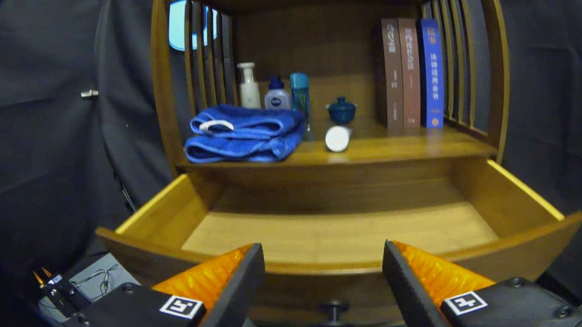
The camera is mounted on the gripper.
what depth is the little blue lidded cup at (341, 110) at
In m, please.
0.535

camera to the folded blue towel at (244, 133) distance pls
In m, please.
0.382

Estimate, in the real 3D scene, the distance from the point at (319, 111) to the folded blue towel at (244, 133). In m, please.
0.345

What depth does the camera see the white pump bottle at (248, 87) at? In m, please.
0.544

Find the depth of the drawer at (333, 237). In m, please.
0.358

